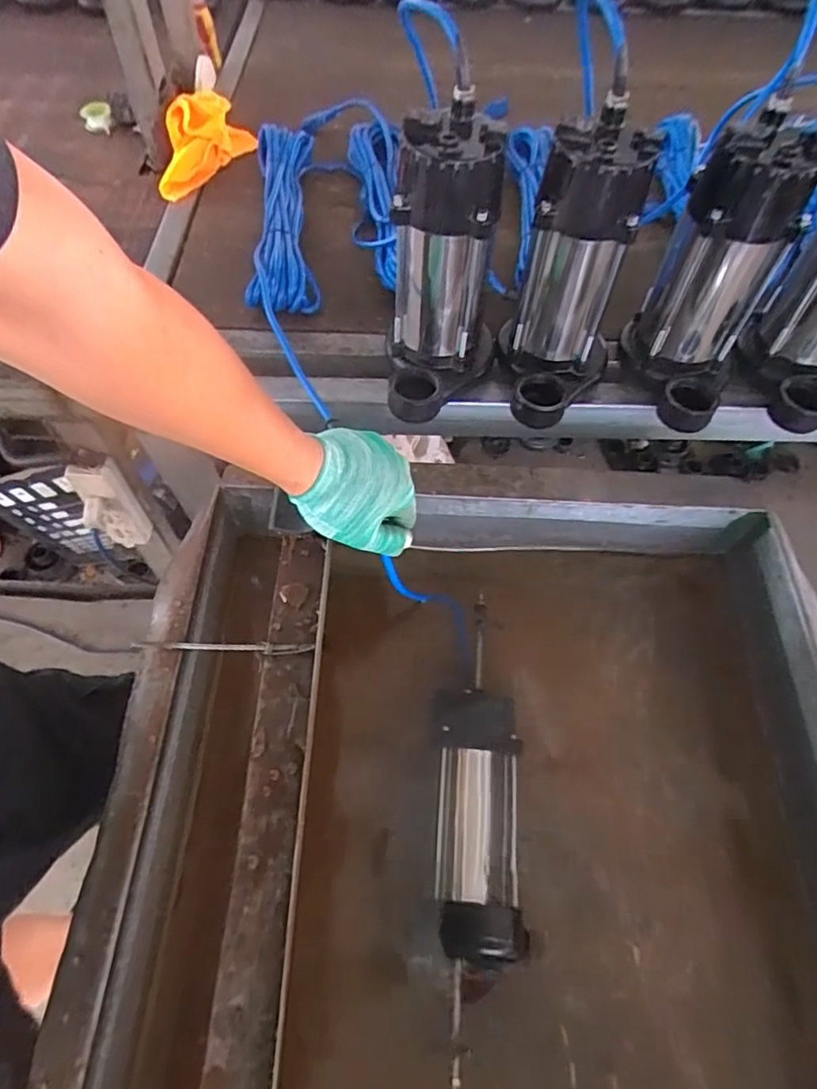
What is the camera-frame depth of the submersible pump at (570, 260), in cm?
55.4
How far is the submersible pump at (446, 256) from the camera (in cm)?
56.1
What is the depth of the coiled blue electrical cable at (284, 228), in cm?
73.9
